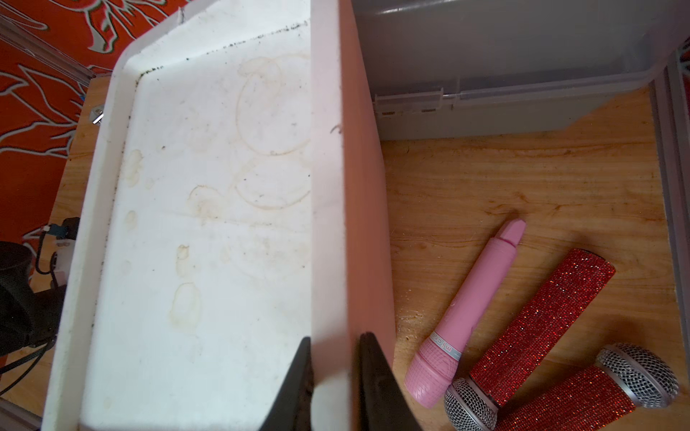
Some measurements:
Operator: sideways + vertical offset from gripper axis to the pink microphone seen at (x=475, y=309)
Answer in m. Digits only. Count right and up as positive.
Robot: (0.157, -0.136)
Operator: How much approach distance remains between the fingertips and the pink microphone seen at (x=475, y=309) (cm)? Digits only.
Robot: 14.3
